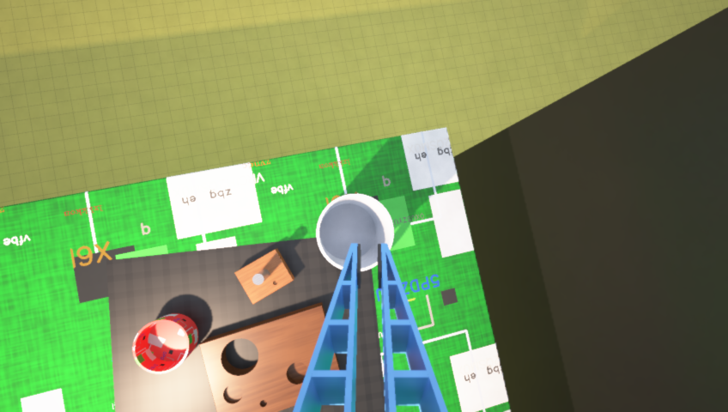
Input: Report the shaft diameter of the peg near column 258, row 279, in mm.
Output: 13mm
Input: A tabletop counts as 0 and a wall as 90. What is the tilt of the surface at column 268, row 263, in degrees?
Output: 0°
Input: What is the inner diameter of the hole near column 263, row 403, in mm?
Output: 9mm
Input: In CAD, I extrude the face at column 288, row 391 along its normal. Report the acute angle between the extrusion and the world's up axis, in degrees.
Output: 0°
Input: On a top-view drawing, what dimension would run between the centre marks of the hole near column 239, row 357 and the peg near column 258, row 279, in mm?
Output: 110mm
